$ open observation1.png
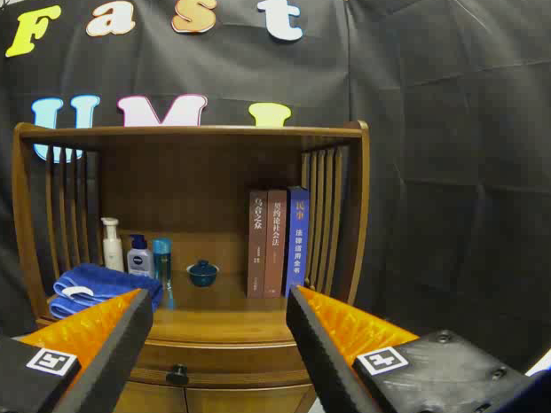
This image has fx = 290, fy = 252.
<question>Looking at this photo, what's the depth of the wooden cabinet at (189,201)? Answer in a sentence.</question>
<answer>The wooden cabinet at (189,201) lies at roughly 710 millimeters from the camera.</answer>
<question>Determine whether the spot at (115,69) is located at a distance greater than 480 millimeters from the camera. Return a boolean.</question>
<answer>true</answer>
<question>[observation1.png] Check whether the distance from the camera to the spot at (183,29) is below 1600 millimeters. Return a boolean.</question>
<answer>true</answer>
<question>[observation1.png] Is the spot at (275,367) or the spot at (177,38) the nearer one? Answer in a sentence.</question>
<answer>In the comparison between the spot at (275,367) and the spot at (177,38), the closer to the camera is the spot at (275,367).</answer>
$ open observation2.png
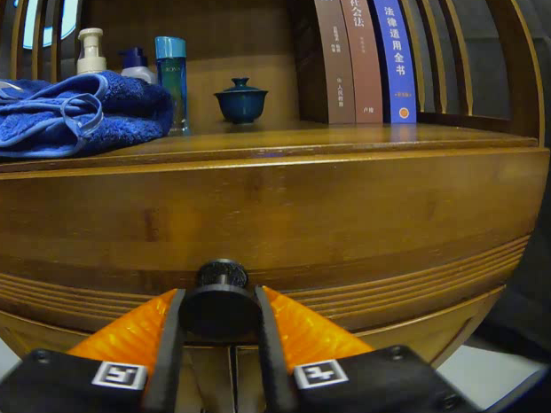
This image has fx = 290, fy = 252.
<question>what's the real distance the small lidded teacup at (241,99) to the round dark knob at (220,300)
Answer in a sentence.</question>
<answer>Going straight from the small lidded teacup at (241,99) to the round dark knob at (220,300) covers 301 millimeters.</answer>
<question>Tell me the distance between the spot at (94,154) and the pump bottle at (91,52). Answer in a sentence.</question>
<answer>Going straight from the spot at (94,154) to the pump bottle at (91,52) covers 270 millimeters.</answer>
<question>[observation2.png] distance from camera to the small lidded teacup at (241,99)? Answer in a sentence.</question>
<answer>The distance from the camera to the small lidded teacup at (241,99) comes out to 343 millimeters.</answer>
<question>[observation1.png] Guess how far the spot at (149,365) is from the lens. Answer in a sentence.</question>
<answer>Looking through the camera, the spot at (149,365) is about 388 millimeters away.</answer>
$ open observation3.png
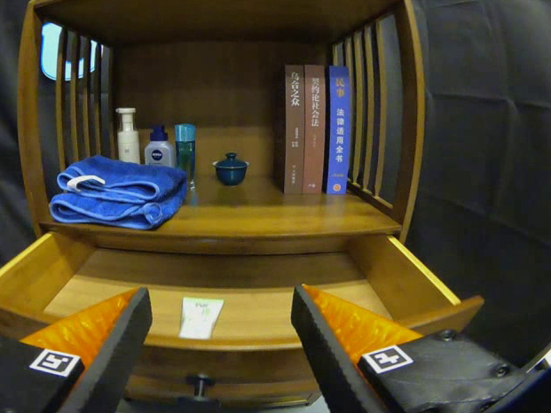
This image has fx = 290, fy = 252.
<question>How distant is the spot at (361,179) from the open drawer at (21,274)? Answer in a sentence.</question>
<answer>The open drawer at (21,274) and the spot at (361,179) sit about 572 millimeters from each other.</answer>
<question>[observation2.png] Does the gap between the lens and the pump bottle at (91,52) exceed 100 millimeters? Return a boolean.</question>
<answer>true</answer>
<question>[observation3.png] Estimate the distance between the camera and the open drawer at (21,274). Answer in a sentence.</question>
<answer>Looking through the camera, the open drawer at (21,274) is about 243 millimeters away.</answer>
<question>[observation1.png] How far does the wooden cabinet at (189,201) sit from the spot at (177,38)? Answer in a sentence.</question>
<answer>The estimated distance from the wooden cabinet at (189,201) to the spot at (177,38) is 834 millimeters.</answer>
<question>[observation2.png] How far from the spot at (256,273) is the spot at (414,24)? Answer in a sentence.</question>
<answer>In the real scene, the spot at (414,24) and the spot at (256,273) are separated by 406 millimeters, point to point.</answer>
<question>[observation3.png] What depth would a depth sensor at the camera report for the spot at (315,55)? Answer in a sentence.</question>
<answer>The estimated depth of the spot at (315,55) from the camera is 602 millimeters.</answer>
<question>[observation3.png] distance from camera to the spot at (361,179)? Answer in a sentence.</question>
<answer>Looking through the camera, the spot at (361,179) is about 534 millimeters away.</answer>
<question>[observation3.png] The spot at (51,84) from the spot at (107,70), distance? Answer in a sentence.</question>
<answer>The estimated distance from the spot at (107,70) to the spot at (51,84) is 481 millimeters.</answer>
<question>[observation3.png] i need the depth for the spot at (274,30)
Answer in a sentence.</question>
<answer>The distance from the camera to the spot at (274,30) comes out to 496 millimeters.</answer>
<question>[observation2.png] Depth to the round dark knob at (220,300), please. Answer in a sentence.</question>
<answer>Relative to the camera, the round dark knob at (220,300) sits at a depth of 121 millimeters.</answer>
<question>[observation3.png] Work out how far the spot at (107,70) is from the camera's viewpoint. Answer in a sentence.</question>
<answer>The estimated depth of the spot at (107,70) from the camera is 516 millimeters.</answer>
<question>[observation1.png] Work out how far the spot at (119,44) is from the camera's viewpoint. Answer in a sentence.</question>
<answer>The depth of the spot at (119,44) is 893 millimeters.</answer>
